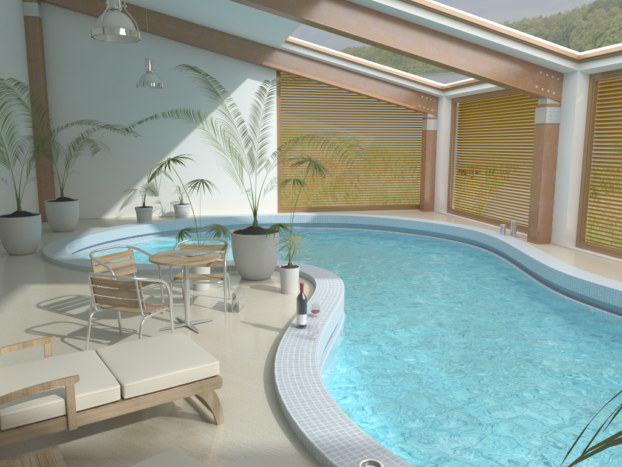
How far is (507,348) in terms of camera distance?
18.3ft

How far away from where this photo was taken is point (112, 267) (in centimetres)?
568

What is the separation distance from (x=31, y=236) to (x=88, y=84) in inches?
209

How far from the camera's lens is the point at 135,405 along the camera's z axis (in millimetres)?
3194

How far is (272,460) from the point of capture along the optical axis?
10.3 ft

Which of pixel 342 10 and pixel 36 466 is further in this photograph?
pixel 342 10

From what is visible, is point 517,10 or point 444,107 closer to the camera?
point 444,107

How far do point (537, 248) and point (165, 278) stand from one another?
6.43 m

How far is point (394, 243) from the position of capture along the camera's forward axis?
11447 mm

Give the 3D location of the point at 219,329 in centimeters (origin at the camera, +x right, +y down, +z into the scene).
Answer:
(-91, 95, 536)

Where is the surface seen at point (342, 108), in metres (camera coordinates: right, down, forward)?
(0.87, -3.39, 14.62)

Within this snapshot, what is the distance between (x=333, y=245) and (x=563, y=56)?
5383 millimetres

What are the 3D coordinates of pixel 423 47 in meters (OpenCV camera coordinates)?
(1.85, -3.08, 8.90)

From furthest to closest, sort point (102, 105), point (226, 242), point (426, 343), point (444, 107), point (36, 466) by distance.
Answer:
1. point (444, 107)
2. point (102, 105)
3. point (226, 242)
4. point (426, 343)
5. point (36, 466)

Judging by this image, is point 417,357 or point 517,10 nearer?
point 417,357

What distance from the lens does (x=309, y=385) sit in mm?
3937

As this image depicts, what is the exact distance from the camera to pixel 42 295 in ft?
21.4

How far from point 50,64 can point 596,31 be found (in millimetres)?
15094

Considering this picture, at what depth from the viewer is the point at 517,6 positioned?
17646mm

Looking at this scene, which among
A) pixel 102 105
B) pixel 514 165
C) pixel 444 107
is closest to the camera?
pixel 514 165

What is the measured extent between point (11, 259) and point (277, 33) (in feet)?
23.0

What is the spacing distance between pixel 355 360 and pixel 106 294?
2.39 metres

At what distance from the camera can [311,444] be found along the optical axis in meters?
3.17
